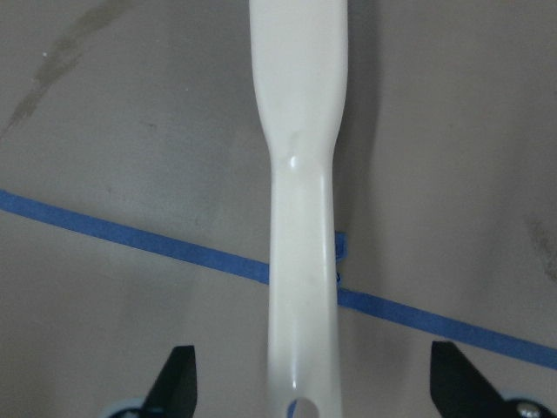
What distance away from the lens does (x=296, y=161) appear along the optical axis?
150 mm

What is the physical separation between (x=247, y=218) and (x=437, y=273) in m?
0.10

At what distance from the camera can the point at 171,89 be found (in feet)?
0.69

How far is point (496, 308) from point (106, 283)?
19.9 centimetres

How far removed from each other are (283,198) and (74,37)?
6.01 inches

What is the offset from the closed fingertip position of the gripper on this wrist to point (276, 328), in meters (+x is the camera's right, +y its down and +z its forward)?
(-0.013, -0.014, -0.014)

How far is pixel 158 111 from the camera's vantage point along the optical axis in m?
0.21

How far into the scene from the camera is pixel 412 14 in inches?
7.99

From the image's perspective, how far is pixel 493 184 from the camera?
7.92 inches

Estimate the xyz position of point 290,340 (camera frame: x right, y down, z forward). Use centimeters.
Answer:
(0.4, 4.7, 14.4)

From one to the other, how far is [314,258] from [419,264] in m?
0.08

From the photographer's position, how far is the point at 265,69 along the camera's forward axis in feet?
0.53

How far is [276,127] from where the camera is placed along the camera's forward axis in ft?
0.51

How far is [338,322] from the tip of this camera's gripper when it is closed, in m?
0.05

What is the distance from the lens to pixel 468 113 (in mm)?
202

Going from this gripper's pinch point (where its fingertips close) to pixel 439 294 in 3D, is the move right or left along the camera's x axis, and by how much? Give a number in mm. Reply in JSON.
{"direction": "right", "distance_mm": 68}

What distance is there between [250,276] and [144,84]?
0.374ft

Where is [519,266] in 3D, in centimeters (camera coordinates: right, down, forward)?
(11.9, 2.8, 20.1)

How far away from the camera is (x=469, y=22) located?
0.20 m

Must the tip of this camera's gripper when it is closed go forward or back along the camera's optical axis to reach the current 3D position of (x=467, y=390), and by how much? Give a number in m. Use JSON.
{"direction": "back", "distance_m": 0.044}

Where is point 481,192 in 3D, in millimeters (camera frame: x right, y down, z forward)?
(100, -9, 201)

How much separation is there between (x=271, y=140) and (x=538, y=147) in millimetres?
138
